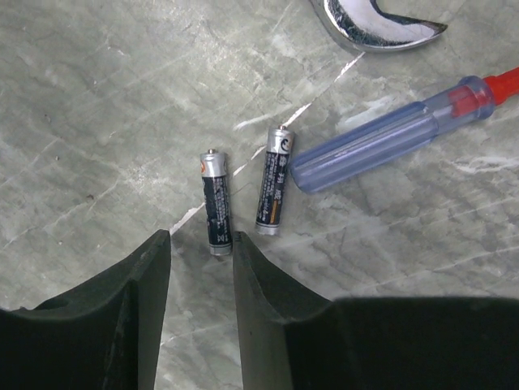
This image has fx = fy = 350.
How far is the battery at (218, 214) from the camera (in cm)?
14.9
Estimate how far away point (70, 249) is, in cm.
16.8
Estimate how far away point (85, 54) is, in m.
0.15
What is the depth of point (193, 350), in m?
0.17
